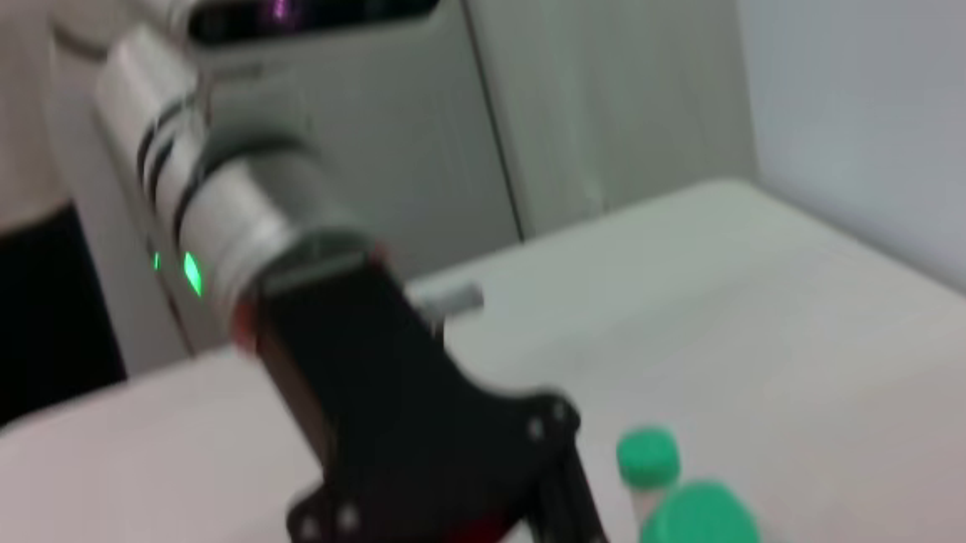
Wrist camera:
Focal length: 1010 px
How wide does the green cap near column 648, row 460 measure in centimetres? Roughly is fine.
2

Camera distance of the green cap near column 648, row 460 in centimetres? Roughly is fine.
34

